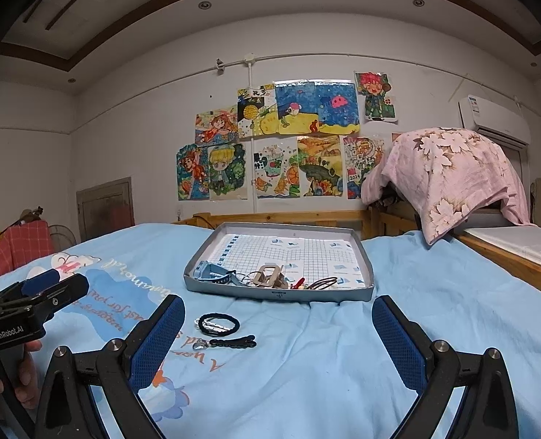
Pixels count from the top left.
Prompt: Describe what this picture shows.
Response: A bedroom is seen from behind a black two-fingered gripper, with small items in and in front of a tray on a light blue bedsheet, a floral cloth draped on the right, and colourful children's drawings on the white wall.

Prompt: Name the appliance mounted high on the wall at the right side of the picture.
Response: A white air conditioner

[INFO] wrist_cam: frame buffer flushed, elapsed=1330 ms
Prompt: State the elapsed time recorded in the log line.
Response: The elapsed time recorded is 1330 ms.

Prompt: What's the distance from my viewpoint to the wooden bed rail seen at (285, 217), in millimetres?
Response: That's 1328 mm.

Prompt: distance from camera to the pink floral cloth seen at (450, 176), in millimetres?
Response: About 451 mm.

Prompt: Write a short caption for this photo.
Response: A robot gripper reaches over a bed where a shallow tray of small items rests on a blue sheet.

